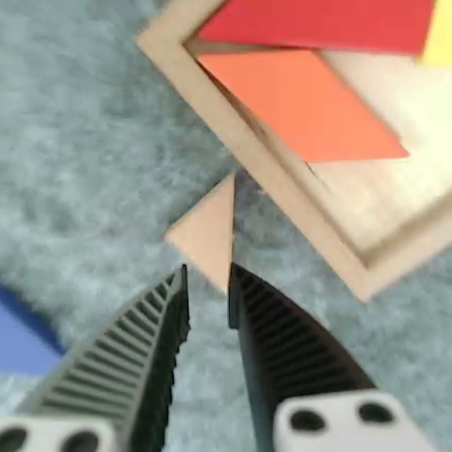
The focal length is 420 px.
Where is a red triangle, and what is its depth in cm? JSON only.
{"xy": [329, 20], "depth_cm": 12.4}
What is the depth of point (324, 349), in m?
0.093
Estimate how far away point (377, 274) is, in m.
0.162
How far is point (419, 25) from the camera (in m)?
0.125
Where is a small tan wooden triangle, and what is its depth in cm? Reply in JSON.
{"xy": [205, 234], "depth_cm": 14.9}
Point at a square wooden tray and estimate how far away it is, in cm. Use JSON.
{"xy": [310, 202], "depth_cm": 15.3}
